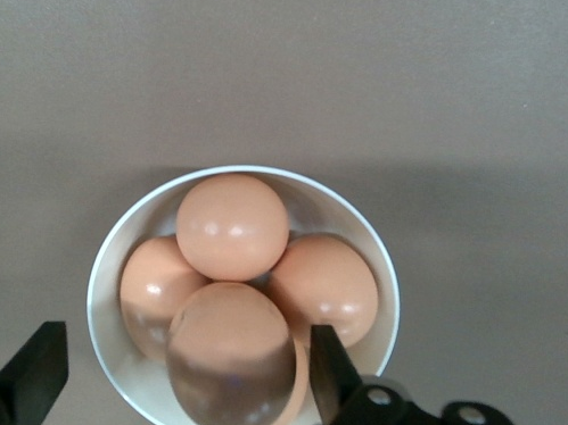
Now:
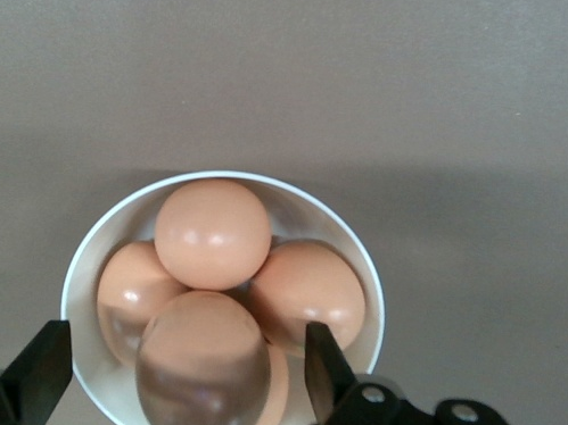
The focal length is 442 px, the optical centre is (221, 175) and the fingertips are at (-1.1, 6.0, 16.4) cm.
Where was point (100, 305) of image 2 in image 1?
[123, 299]
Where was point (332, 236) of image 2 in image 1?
[347, 229]
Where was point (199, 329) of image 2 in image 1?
[224, 319]
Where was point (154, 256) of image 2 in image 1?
[176, 249]
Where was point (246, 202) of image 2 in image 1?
[264, 196]
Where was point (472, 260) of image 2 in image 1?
[482, 250]
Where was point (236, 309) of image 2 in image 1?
[259, 299]
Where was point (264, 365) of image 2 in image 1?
[291, 352]
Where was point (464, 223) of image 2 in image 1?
[474, 213]
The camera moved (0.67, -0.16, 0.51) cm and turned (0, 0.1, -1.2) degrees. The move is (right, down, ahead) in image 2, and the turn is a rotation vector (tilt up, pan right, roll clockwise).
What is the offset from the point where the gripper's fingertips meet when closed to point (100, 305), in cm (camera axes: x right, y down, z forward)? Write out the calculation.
Same point in image 1: (123, 299)
Lens distortion: small
Without the rotation = (123, 299) rotated by (0, -0.1, 1.2) degrees = (120, 297)
Disparity in x = 120 - 100 = 20 px
Pixels from centre = 120 - 221 = -101 px
Depth = (focal length × move right - pixels from centre × move ahead) / disparity = (442 × 0.67 - (-101) × 0.51) / 20 = (296.14 - (-51.51)) / 20 = 347.65 / 20 = 17.4 cm
Right of the camera = (x - centre x) × depth / focal length = (100 - 221) × 17.4 / 442 = -4.8 cm
Down from the camera = (y - centre y) × depth / focal length = (305 - 175) × 17.4 / 442 = 5.1 cm
Offset = (right, down, depth) - fingertips = (-4.8, 5.1, 17.4) - (-1.1, 6.0, 16.4) = (-3.7, -0.9, 1.0) cm
Between the fingers? maybe
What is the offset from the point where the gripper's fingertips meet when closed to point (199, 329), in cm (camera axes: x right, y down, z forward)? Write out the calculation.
Same point in image 1: (224, 319)
Lens distortion: small
Without the rotation = (224, 319) rotated by (0, -0.1, 1.2) degrees = (220, 319)
Disparity in x = 220 - 199 = 21 px
Pixels from centre = 220 - 221 = -1 px
Depth = (focal length × move right - pixels from centre × move ahead) / disparity = (442 × 0.67 - (-1) × 0.51) / 21 = (296.14 - (-0.51)) / 21 = 296.65 / 21 = 14.1 cm
Right of the camera = (x - centre x) × depth / focal length = (199 - 221) × 14.1 / 442 = -0.7 cm
Down from the camera = (y - centre y) × depth / focal length = (329 - 175) × 14.1 / 442 = 4.9 cm
Offset = (right, down, depth) - fingertips = (-0.7, 4.9, 14.1) - (-1.1, 6.0, 16.4) = (0.4, -1.1, -2.3) cm
Between the fingers? maybe
